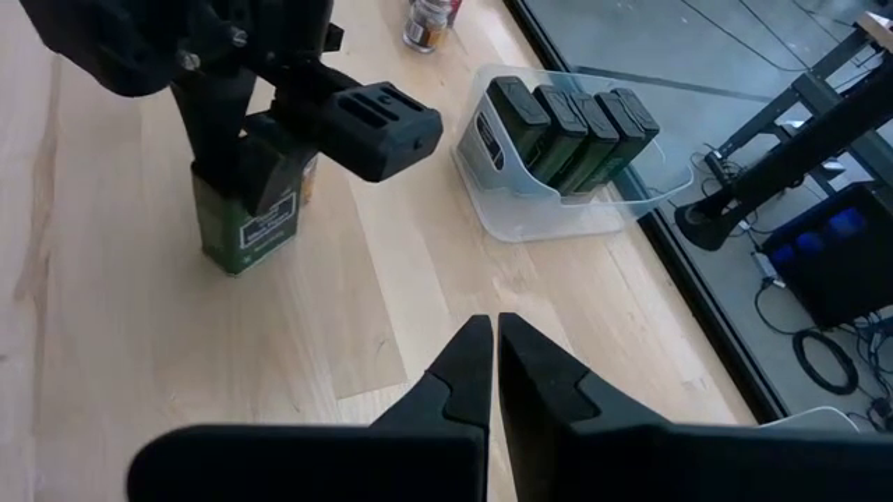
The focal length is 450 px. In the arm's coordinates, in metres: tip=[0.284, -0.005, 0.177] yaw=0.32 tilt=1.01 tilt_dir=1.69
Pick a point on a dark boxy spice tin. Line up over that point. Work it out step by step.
Dark boxy spice tin: pixel (257, 221)
Where the gripper would land: (366, 469)
Gap right in the picture ≈ -0.087 m
Gap up in the picture ≈ 0.119 m
Picture right, in the arm's axes = (cos(yaw), sin(yaw)) = (cos(0.32), sin(0.32)) = (0.949, 0.315)
Picture up, in the arm's axes = (-sin(yaw), cos(yaw)) = (-0.315, 0.949)
Move = gap right × picture right + gap up × picture up = -0.087 × (0.949, 0.315) + 0.119 × (-0.315, 0.949) = (-0.120, 0.086) m
Goal = tip + move = (0.284, -0.005) + (-0.120, 0.086) = (0.164, 0.081) m
Length of the move = √((-0.120)² + 0.086²) = 0.148 m
Lined up before the move (within 0.02 m)? 0.148 ≥ 0.02, so no
